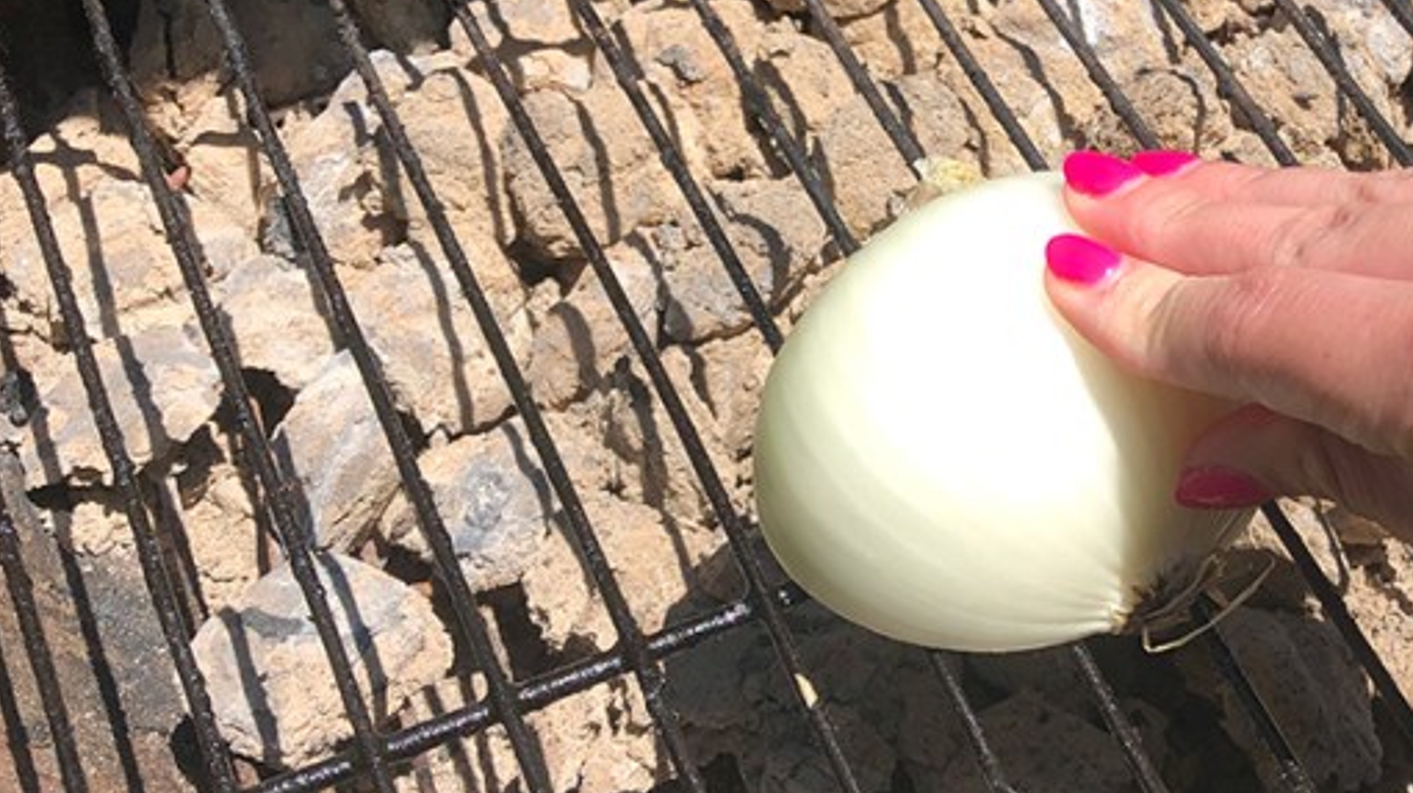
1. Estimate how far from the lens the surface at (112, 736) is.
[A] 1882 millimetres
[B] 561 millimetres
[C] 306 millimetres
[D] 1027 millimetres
B
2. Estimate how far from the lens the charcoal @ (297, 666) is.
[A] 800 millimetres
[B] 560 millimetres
B
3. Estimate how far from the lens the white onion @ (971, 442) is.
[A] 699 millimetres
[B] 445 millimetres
B
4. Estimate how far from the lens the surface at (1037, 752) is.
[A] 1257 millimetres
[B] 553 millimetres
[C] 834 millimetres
B
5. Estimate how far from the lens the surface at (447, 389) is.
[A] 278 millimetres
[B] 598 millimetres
B
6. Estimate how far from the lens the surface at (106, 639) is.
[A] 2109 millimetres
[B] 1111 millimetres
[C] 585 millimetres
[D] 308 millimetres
C
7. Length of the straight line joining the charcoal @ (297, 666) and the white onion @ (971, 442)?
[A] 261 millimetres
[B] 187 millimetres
B
